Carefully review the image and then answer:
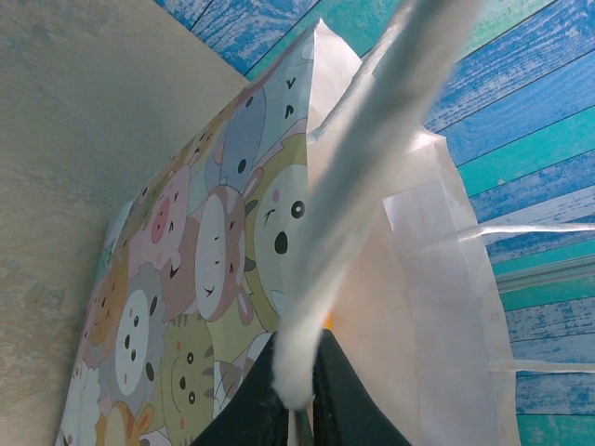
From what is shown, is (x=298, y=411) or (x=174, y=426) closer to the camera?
(x=298, y=411)

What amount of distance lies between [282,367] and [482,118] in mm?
608

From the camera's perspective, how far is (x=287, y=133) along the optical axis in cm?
12.4

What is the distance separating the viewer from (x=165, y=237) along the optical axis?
181 millimetres

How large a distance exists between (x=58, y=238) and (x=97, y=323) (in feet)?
0.351

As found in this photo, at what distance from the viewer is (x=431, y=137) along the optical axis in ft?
0.690

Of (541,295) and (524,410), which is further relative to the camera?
(541,295)

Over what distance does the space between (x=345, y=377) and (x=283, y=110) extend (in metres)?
0.093

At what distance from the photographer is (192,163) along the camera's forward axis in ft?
0.591

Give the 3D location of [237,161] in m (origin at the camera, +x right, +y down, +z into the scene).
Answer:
(-0.025, -0.025, 0.146)

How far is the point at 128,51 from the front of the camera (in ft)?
1.321

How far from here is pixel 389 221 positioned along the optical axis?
0.241 m

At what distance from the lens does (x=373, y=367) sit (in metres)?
0.218

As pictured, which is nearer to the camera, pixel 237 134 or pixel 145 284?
pixel 237 134

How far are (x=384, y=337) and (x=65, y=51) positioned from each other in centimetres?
39.1

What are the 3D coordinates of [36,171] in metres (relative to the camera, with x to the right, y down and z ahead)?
(-0.220, -0.044, 0.301)

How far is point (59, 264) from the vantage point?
29.1 centimetres

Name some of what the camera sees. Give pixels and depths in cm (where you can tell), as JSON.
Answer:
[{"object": "white loop handle", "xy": [372, 167]}, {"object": "paper bag", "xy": [204, 279], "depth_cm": 14.5}]
